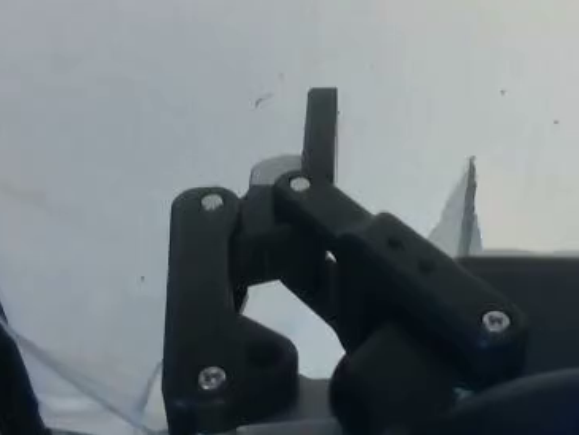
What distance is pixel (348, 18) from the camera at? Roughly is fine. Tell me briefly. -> From the lens, pixel (348, 18) is about 604 mm away.
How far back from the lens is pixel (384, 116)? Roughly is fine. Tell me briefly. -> Pixel (384, 116) appears at a camera distance of 656 mm.
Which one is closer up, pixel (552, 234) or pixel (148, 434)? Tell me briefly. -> Comparing how far pixel (552, 234) and pixel (148, 434) are from the camera, the nearer is pixel (552, 234).
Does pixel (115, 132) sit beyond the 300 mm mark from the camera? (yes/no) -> Yes
